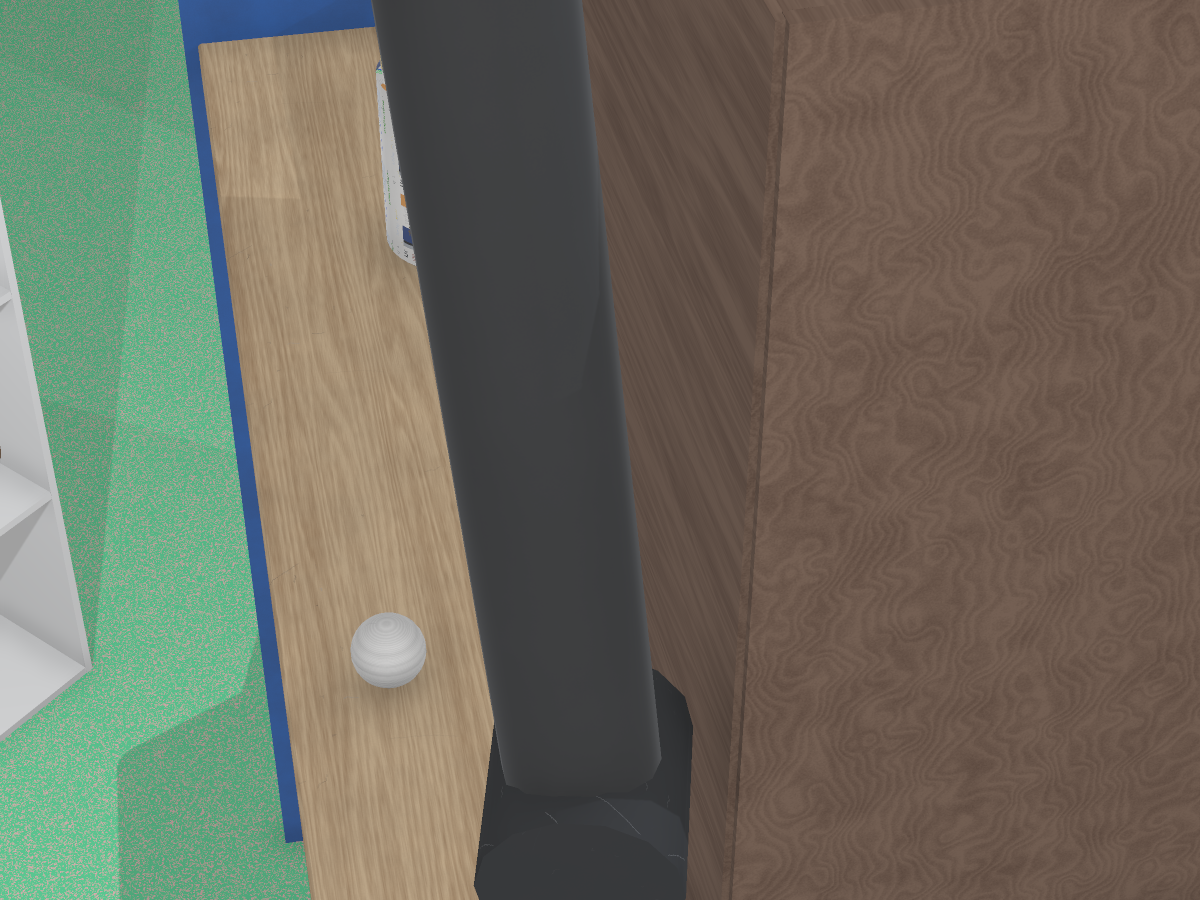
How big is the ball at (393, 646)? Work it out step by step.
Actual size: about 3.8 cm
Opposite edges: (355, 666), (421, 633)
Size in pixels = sqrt((421 - 355)^2 + (666 - 633)^2) = 74 px
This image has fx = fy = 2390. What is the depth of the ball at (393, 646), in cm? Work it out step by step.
Distance = focal length * actual size / size in pixels = 2390 * 3.8 / 74 = 122.7 cm
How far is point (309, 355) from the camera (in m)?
1.48
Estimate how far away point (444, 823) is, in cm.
119.9
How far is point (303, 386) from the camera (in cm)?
145.4
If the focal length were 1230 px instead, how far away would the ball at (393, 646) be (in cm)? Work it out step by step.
Distance = focal length * actual size / size in pixels = 1230 * 3.8 / 74 = 63.2 cm
